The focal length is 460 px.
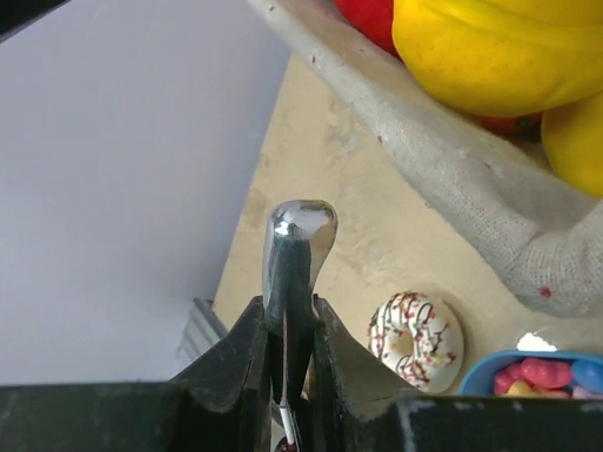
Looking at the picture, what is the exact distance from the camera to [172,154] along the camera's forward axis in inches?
20.90

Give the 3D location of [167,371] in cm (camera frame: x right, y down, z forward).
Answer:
(-19.0, 20.6, 64.1)

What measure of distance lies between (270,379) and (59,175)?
0.455 meters

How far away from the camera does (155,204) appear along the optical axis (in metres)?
0.543

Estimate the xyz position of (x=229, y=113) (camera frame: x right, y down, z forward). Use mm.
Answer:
(-84, -131, 546)

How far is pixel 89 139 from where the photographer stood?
1.585 feet

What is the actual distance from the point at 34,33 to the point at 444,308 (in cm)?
42.8

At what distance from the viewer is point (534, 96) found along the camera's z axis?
0.172 metres

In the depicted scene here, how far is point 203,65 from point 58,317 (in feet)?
1.106

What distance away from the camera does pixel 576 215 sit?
0.113 m

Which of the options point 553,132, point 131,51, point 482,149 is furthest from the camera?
point 131,51

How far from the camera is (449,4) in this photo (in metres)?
0.159

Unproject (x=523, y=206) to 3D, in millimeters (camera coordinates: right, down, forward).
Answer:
(49, -4, 102)

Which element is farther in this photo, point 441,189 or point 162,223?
point 162,223

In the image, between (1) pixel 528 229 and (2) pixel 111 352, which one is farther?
(2) pixel 111 352

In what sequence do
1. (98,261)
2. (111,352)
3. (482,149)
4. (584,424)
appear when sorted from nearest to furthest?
(584,424), (482,149), (98,261), (111,352)

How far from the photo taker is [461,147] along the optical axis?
117 mm

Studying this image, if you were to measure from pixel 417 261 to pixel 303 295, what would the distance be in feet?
0.826

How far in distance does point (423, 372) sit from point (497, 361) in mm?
53

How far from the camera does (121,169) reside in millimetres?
510

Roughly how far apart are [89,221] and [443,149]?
1.582 ft

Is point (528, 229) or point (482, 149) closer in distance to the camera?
point (528, 229)

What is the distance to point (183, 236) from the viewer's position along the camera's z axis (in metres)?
0.576
